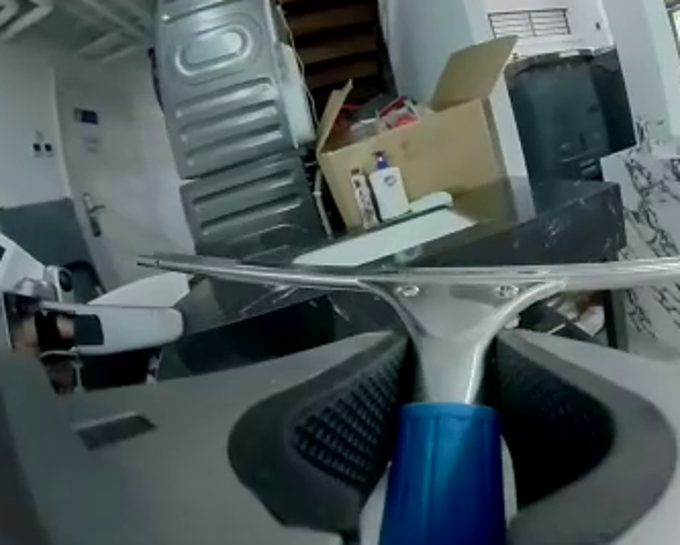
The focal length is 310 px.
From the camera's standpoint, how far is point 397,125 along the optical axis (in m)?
0.93

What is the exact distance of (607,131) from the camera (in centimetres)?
111.2

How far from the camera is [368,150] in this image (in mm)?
896

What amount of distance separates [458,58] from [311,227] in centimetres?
99.4

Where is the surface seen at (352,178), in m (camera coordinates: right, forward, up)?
(0.028, 0.904, 0.273)

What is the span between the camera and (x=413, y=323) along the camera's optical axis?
0.11 m

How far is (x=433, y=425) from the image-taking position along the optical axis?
0.308 ft

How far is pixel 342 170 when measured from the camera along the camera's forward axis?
36.74 inches

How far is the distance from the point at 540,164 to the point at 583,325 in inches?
32.34

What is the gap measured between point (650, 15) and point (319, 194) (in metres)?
1.81

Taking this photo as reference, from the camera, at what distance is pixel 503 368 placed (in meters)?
0.10

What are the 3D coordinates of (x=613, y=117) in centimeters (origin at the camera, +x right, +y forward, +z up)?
(146.9, 108.8, 78.5)

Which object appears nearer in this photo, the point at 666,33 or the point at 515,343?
the point at 515,343

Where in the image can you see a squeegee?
[431,529]

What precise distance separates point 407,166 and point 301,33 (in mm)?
1799

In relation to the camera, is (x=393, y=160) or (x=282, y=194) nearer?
(x=393, y=160)

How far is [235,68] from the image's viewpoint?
1.07 metres
